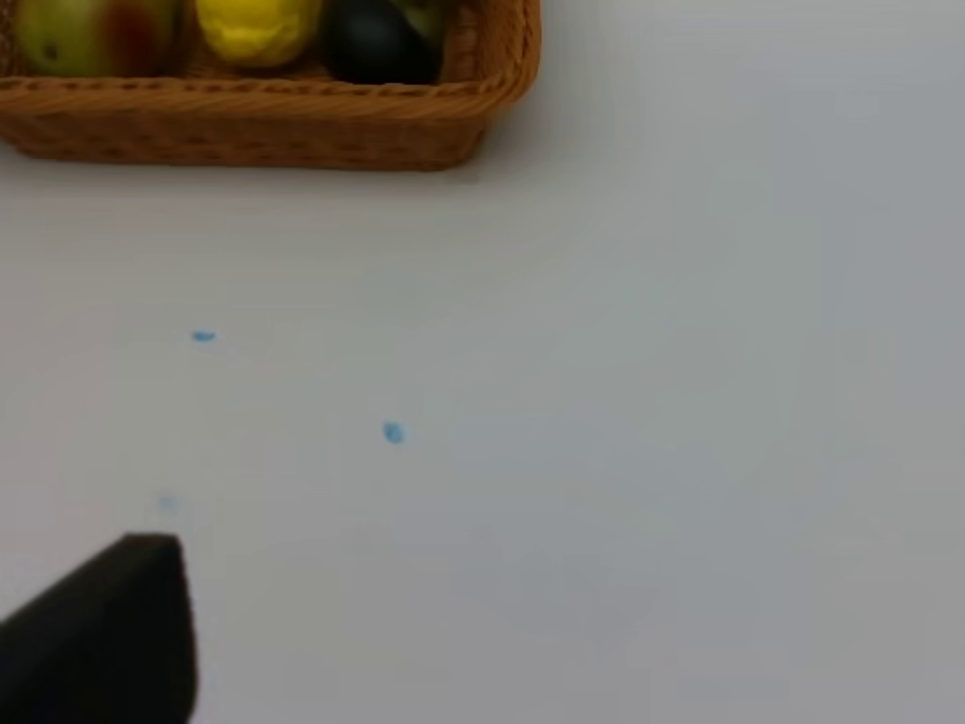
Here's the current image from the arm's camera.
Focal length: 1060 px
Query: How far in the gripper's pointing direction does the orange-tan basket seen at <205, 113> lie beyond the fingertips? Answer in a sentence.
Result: The forward distance from the fingertips along the tool axis to the orange-tan basket seen at <205, 113> is 15.1 inches.
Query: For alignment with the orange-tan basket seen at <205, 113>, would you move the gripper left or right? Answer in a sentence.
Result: For alignment with the orange-tan basket seen at <205, 113>, the direction of travel is left.
